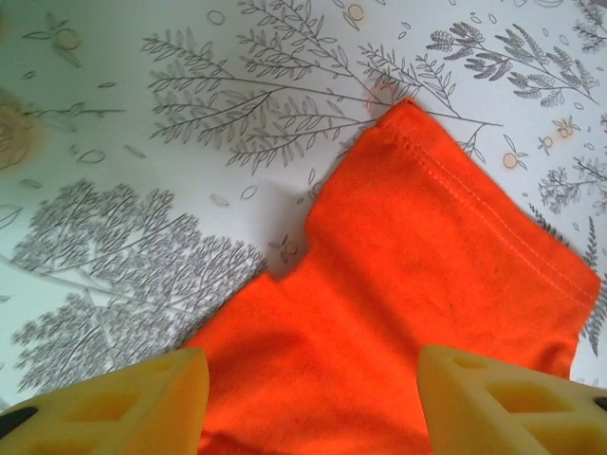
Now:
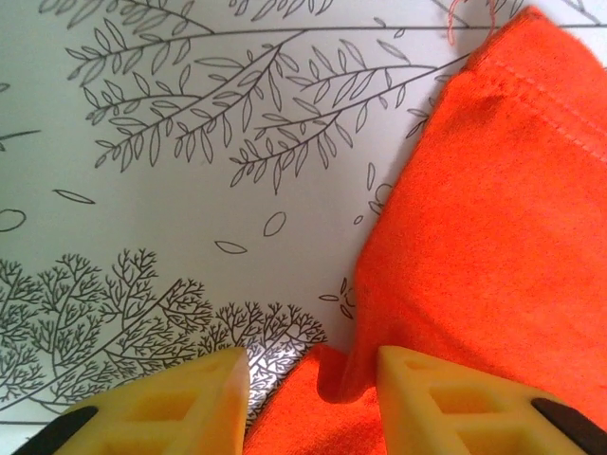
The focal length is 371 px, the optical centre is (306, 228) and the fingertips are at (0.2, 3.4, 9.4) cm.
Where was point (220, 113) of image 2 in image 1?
[229, 122]
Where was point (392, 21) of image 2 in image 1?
[337, 91]
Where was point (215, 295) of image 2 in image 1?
[205, 227]
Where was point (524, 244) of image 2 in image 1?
[403, 236]
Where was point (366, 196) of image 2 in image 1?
[307, 188]
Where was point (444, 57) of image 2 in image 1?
[364, 117]
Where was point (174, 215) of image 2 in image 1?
[190, 174]
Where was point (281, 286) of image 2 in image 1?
[246, 231]
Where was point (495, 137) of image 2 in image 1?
[389, 168]
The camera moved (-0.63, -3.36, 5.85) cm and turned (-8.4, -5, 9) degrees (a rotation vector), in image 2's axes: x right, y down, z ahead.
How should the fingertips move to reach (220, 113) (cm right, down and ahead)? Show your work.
In image 1: (229, 122)
Lens distortion: small
Without the rotation = (229, 122) rotated by (8.4, 5, -9) degrees = (239, 74)
Shift in y = 74 - 113 = -39 px
Pixels from centre = 74 - 228 = -154 px
Depth = (focal length * move down - pixels from centre * move ahead) / shift = (371 * (-3.36) - (-154) * 5.85) / (-39) = (-1246.56 - (-900.9)) / (-39) = -345.66 / (-39) = 8.9 cm
Right of the camera = (x - centre x) * depth / focal length = (220 - 306) * 8.9 / 371 = -2.1 cm
Down from the camera = (y - centre y) * depth / focal length = (113 - 228) * 8.9 / 371 = -2.8 cm
From the fingertips = (right, down, depth) - fingertips = (-2.1, -2.8, 8.9) - (0.2, 3.4, 9.4) = (-2.3, -6.2, -0.5) cm
If I closed now, would that point be between the fingertips? no
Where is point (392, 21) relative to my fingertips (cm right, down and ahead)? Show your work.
In image 1: (337, 91)
Lens distortion: small
Without the rotation = (337, 91) rotated by (8.4, 5, -9) degrees = (345, 18)
Shift in x = 345 - 392 = -47 px
Pixels from centre = 345 - 306 = 39 px
Depth = (focal length * move right - pixels from centre * move ahead) / shift = (371 * (-0.63) - 39 * 5.85) / (-47) = (-233.73 - 228.15) / (-47) = -461.88 / (-47) = 9.8 cm
Right of the camera = (x - centre x) * depth / focal length = (392 - 306) * 9.8 / 371 = 2.3 cm
Down from the camera = (y - centre y) * depth / focal length = (21 - 228) * 9.8 / 371 = -5.5 cm
From the fingertips = (right, down, depth) - fingertips = (2.3, -5.5, 9.8) - (0.2, 3.4, 9.4) = (2.1, -8.9, 0.4) cm
If I closed now, would that point be between the fingertips? no
